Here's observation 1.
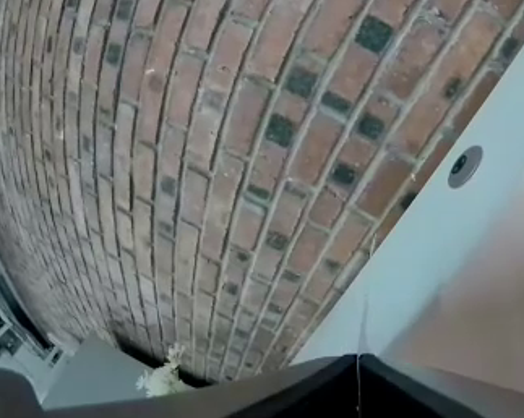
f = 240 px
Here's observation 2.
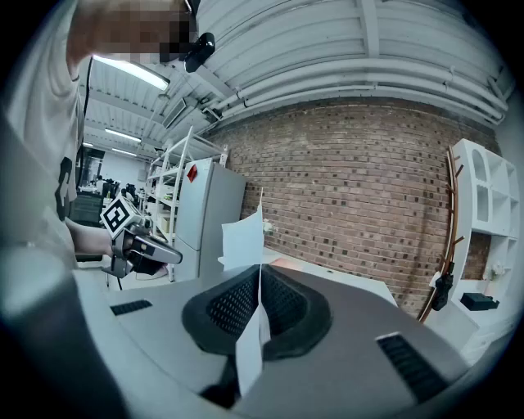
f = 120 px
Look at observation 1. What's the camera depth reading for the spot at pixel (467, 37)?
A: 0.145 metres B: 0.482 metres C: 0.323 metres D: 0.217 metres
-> D
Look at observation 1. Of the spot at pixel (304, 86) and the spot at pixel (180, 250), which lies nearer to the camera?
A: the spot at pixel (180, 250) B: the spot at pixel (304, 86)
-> B
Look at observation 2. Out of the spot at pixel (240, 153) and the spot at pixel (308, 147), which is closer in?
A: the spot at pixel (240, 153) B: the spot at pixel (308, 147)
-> B
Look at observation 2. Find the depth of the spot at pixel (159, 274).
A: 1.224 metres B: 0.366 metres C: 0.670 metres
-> A
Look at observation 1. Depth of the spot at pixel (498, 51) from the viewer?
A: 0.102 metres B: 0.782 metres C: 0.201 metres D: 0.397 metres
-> C
